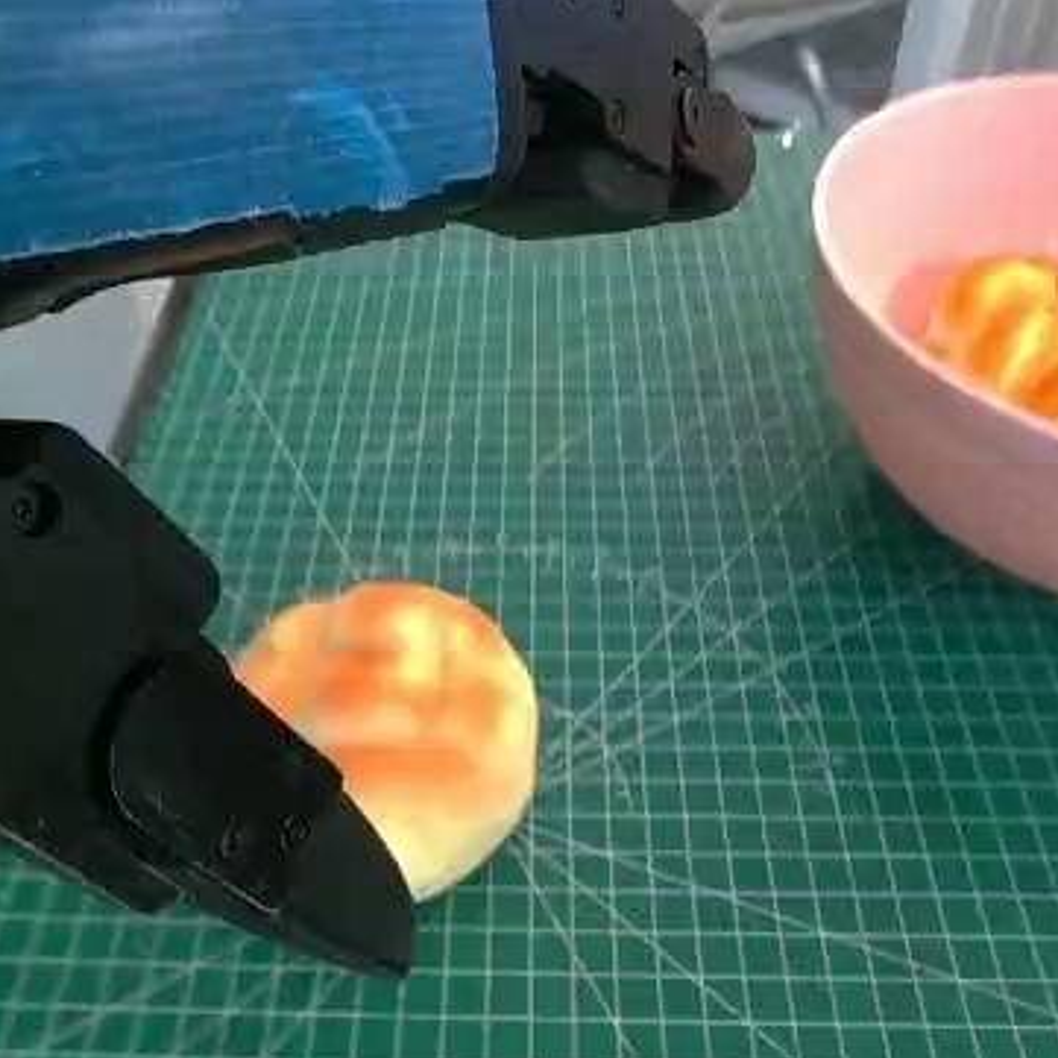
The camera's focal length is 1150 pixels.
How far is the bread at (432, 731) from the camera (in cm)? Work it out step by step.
Actual span ≈ 6.8 cm
Edge pixels: (329, 602), (512, 831)
Apparent span = √((512 - 329)² + (831 - 602)²) = 293 px
Depth = focal length · actual span / apparent span = 1150 · 6.8 / 293 = 26.7 cm
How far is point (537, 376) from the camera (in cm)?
41.3
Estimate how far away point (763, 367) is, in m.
0.413
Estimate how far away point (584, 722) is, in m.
0.305
